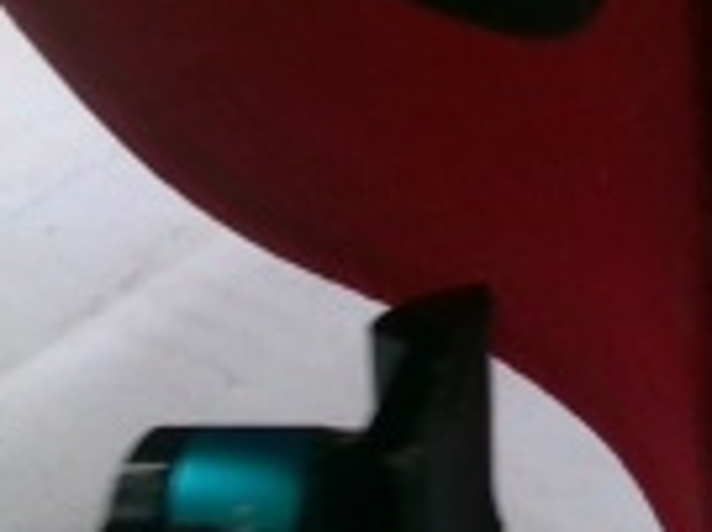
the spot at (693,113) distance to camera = 0.070 meters
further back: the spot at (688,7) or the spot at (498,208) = the spot at (498,208)
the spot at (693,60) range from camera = 0.069 meters
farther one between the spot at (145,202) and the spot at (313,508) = the spot at (145,202)
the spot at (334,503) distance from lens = 0.082 meters
